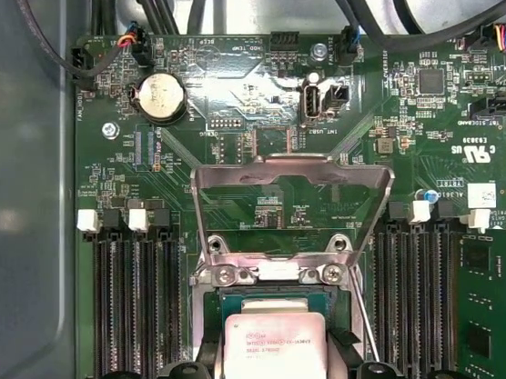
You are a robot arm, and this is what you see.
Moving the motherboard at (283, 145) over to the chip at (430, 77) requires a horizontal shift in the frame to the right.
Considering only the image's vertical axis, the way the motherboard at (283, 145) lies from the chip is down.
